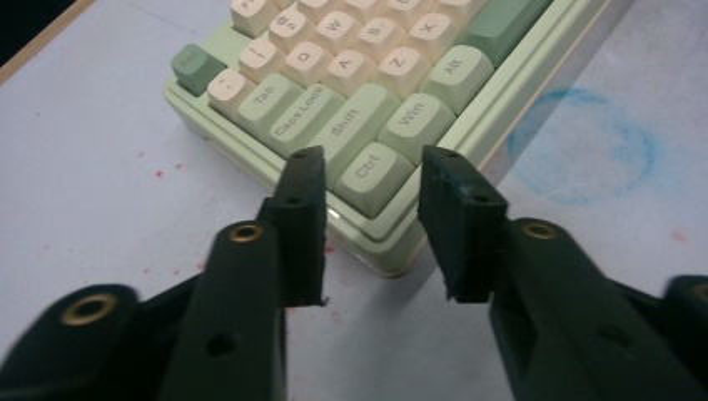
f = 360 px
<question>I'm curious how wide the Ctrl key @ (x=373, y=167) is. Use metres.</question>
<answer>0.021 m</answer>
